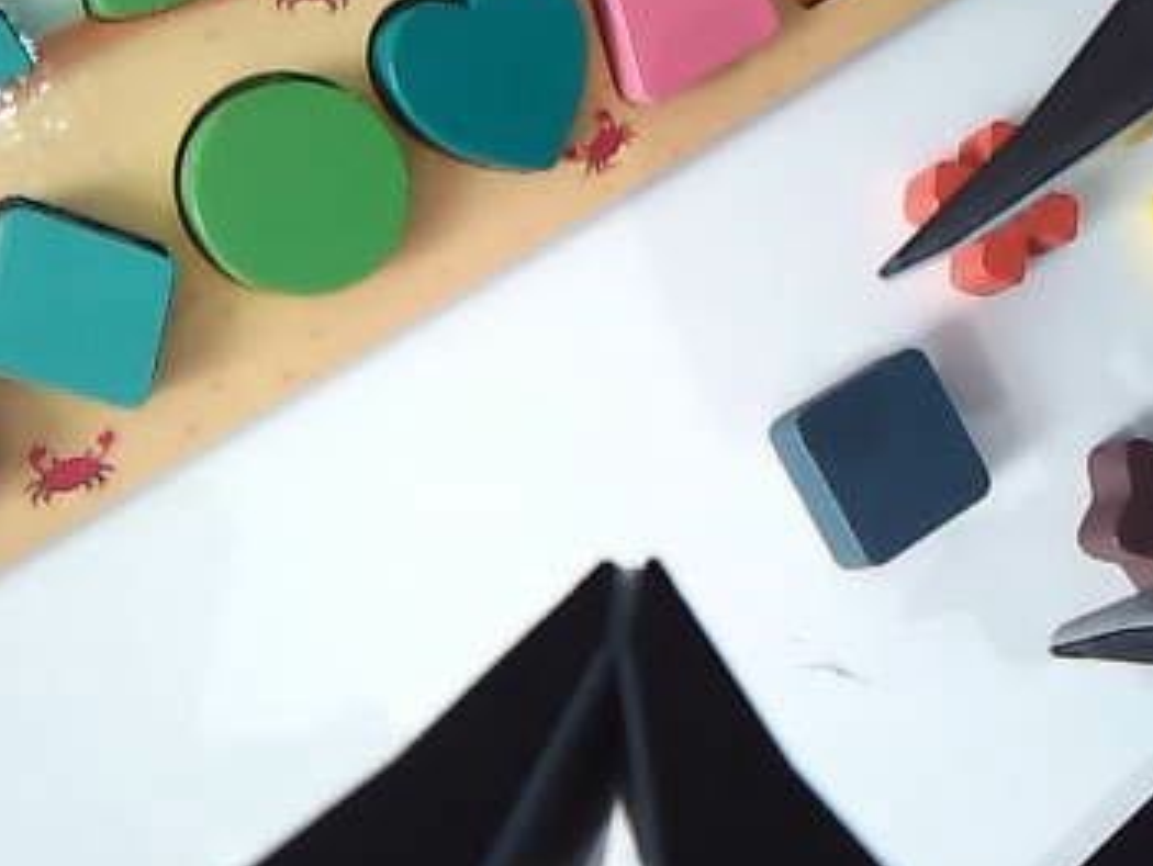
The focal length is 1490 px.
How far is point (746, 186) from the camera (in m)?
0.285
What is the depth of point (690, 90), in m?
0.274
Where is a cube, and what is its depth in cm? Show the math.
Location: (881, 459)
Opposite edges: (807, 502), (960, 418)
Span in pixels = sqrt((960 - 807)**2 + (502 - 418)**2) = 175 px
Physical span ~ 3.5 cm
Distance = focal length * physical span / span in pixels = 1490 * 3.5 / 175 = 29.8 cm
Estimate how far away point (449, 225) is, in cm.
25.3
